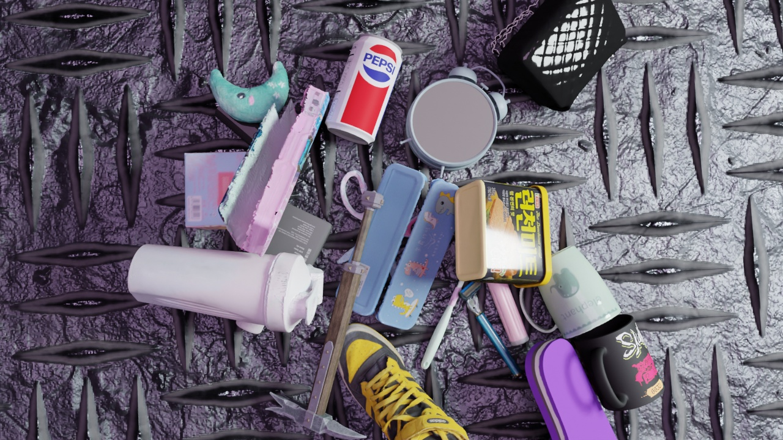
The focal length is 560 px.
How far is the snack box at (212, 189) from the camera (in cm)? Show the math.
Edges: (215, 152), (215, 229)
Real size ≈ 10.0 cm
Size in the image = 229 − 152 = 77 px
Distance from the camera = focal length × real size / size in the image = 560 × 10.0 / 77 = 72.7 cm
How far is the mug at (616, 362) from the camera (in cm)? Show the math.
Edges: (599, 326), (639, 407)
Real size ≈ 11.7 cm
Size in the image = √((639 − 599)² + (407 − 326)²) = 90 px
Distance from the camera = focal length × real size / size in the image = 560 × 11.7 / 90 = 72.8 cm
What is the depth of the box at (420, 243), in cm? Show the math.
Edges: (437, 178), (400, 329)
Real size ≈ 20.7 cm
Size in the image = √((437 − 400)² + (329 − 178)²) = 155 px
Distance from the camera = focal length × real size / size in the image = 560 × 20.7 / 155 = 74.8 cm
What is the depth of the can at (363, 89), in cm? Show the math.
Edges: (383, 37), (346, 139)
Real size ≈ 14.6 cm
Size in the image = √((383 − 346)² + (139 − 37)²) = 109 px
Distance from the camera = focal length × real size / size in the image = 560 × 14.6 / 109 = 75.0 cm
